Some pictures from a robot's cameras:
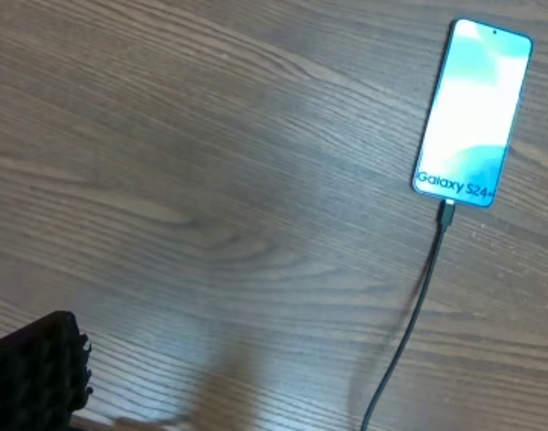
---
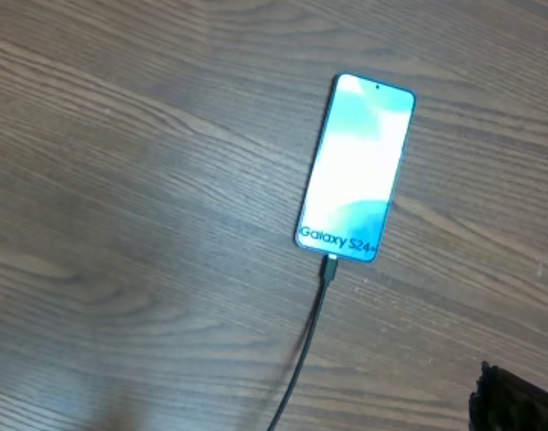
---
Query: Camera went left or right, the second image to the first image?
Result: Left
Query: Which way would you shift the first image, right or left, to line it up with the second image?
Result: Left
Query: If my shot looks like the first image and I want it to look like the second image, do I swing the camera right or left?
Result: Right
